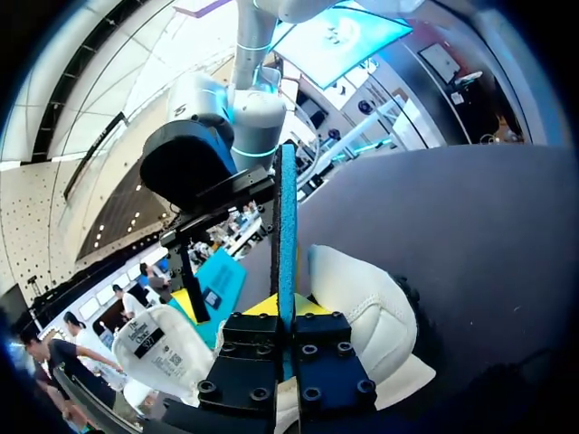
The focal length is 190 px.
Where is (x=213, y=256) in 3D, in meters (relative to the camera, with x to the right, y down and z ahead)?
(-0.251, 0.117, 0.601)

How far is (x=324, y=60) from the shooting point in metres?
0.940

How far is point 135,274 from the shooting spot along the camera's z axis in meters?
5.012

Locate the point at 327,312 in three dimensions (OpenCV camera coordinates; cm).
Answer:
(2.1, 4.8, 9.2)

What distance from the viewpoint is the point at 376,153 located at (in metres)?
3.597

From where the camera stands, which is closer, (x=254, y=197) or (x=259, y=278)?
(x=254, y=197)

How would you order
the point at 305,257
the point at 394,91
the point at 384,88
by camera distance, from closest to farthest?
the point at 305,257
the point at 384,88
the point at 394,91

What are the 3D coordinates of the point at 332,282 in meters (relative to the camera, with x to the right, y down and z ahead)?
(0.024, 0.032, 0.096)

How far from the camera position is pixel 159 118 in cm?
420.9

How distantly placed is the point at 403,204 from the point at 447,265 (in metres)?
0.161

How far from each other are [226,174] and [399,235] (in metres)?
0.231

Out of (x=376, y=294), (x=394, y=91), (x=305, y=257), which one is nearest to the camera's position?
(x=376, y=294)

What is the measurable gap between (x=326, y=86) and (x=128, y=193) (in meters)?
7.199

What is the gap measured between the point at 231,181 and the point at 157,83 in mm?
6634

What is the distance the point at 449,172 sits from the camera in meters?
0.221

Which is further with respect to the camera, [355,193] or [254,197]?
[355,193]

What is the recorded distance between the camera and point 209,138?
5.39 inches

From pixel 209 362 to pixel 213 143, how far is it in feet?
0.608

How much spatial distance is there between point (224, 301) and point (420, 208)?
50.5cm

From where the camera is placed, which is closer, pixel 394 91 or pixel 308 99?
pixel 394 91

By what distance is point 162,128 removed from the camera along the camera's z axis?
0.114 meters

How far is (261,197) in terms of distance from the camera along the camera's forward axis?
16.1 centimetres

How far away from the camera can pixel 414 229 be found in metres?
0.215
